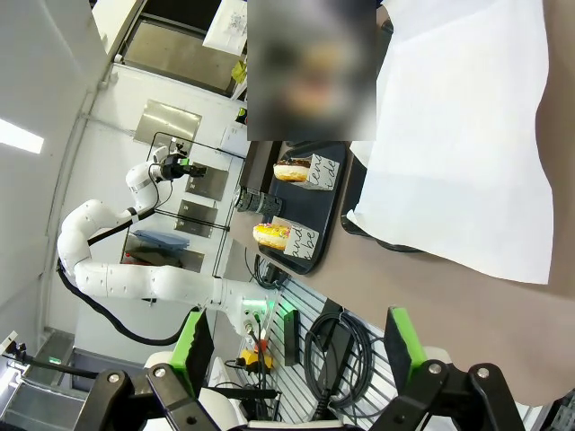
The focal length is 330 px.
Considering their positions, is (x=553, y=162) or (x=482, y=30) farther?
(x=482, y=30)

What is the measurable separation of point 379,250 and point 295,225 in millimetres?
183

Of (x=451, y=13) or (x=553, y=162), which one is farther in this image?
(x=451, y=13)

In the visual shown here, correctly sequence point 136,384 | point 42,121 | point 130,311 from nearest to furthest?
1. point 136,384
2. point 42,121
3. point 130,311

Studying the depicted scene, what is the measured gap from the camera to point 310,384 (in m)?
0.71

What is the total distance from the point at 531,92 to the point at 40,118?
3.52m

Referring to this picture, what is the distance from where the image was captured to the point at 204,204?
394.5 centimetres

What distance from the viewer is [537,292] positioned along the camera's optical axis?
0.21 m

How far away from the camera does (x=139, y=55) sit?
3575 millimetres

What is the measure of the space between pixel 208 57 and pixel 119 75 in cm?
118.0

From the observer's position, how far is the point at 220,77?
151.78 inches

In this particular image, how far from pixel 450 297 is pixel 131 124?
4.14 m

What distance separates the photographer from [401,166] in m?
0.39

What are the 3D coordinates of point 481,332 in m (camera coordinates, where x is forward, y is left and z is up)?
(0.253, -0.183, -0.099)

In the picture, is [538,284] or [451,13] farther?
[451,13]

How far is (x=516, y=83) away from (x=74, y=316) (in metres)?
4.75

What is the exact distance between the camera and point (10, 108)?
6.208 ft

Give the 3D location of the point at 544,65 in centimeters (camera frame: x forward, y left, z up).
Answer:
(20.5, -24.2, 14.9)

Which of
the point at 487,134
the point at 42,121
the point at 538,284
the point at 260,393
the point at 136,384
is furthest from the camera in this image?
the point at 42,121

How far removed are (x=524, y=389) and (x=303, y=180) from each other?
0.47 meters

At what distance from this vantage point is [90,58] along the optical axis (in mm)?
2912

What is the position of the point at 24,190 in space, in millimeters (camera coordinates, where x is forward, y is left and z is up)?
(2529, 2562, 347)

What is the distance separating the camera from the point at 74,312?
3650 millimetres
